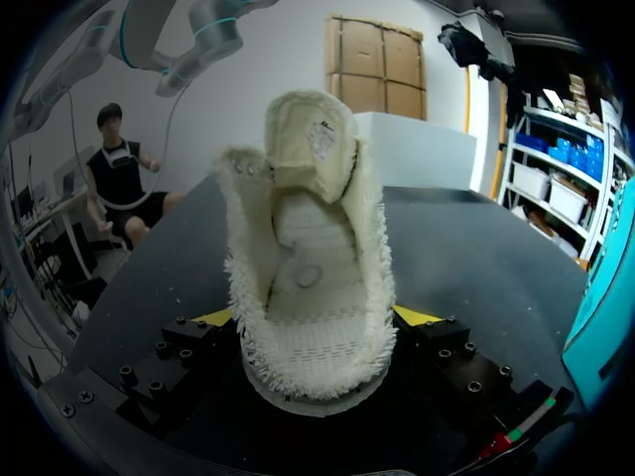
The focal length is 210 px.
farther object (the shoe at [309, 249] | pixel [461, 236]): pixel [461, 236]
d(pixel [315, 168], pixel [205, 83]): 163.2 cm
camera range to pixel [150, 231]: 22.6 cm
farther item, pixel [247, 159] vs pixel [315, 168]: pixel [315, 168]
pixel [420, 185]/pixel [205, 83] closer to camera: pixel [420, 185]
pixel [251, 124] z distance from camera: 132.8 cm
